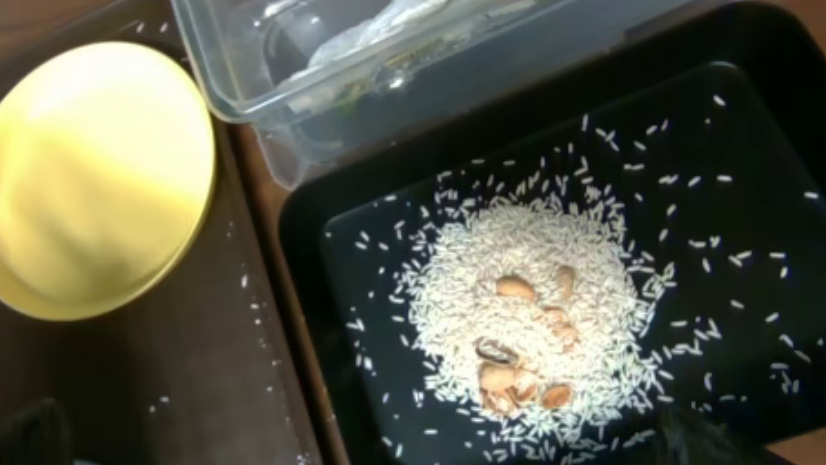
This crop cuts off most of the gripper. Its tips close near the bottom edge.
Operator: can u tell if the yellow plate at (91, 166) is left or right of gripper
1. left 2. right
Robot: 1.
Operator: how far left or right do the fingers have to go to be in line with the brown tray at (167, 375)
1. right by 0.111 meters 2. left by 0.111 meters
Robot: 2.
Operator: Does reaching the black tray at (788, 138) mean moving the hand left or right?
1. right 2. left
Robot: 1.
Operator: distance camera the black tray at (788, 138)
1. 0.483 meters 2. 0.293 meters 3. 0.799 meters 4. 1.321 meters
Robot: 2.
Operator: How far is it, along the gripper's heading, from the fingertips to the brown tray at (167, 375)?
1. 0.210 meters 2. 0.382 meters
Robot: 1.
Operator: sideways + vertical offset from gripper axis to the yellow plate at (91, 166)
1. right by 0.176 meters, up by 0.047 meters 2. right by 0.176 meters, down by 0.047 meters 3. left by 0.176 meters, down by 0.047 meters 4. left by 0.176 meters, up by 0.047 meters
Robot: 3.
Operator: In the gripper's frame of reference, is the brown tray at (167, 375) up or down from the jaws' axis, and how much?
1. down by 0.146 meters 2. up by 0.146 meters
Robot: 1.
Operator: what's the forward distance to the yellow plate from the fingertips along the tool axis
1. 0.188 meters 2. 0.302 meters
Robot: 2.
